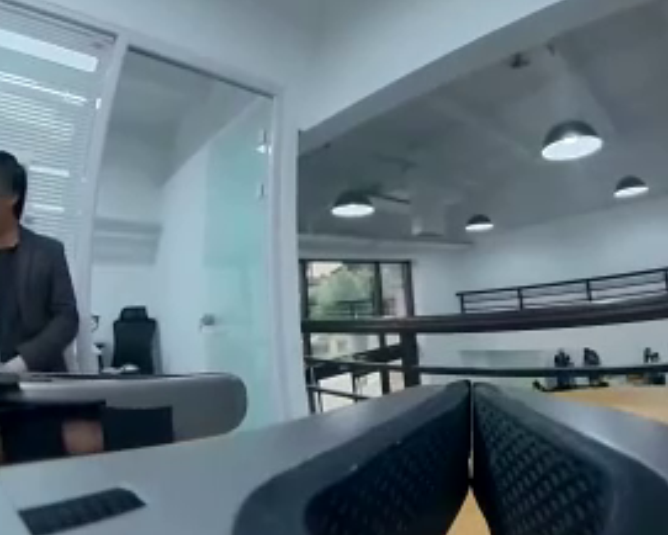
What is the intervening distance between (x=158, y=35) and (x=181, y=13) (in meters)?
0.20

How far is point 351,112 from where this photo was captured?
199.3 centimetres

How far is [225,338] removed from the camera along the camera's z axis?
8.207 ft

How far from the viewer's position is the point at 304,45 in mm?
2297

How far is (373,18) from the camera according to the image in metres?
1.84

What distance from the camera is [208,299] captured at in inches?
107.25

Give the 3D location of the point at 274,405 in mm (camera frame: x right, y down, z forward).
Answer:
(-331, 722, 2049)

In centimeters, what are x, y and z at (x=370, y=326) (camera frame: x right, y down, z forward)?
(16.9, 28.6, 183.0)

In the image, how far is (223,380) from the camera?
6.84 inches

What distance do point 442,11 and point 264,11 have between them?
1260 mm

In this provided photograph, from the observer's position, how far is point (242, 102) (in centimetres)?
220.5

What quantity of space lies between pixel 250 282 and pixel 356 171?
12.496 ft

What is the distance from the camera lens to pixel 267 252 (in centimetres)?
211.1

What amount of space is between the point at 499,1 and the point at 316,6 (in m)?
1.62

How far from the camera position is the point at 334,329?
2058mm

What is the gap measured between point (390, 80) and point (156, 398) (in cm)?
182.3

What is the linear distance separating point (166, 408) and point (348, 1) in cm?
257.3

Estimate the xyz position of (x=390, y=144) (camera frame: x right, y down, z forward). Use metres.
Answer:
(0.748, -1.760, 5.161)

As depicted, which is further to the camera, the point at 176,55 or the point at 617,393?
the point at 176,55
